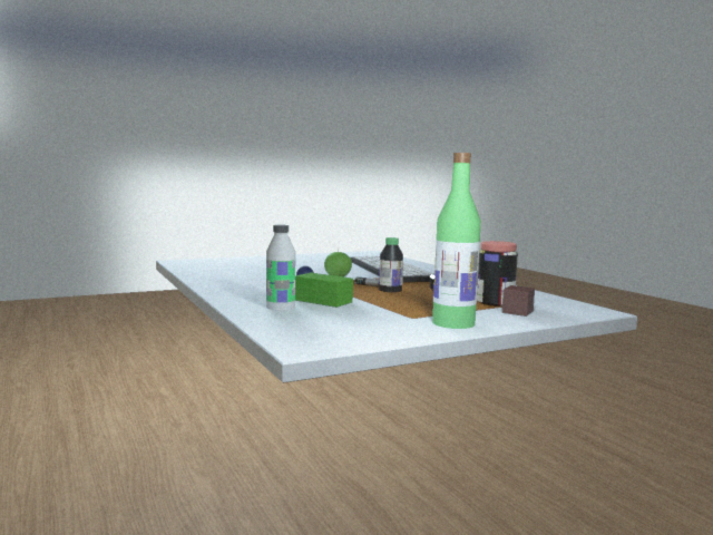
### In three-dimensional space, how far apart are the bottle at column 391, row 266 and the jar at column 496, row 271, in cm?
24 cm

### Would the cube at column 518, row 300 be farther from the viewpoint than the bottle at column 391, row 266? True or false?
False

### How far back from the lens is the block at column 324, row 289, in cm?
118 cm

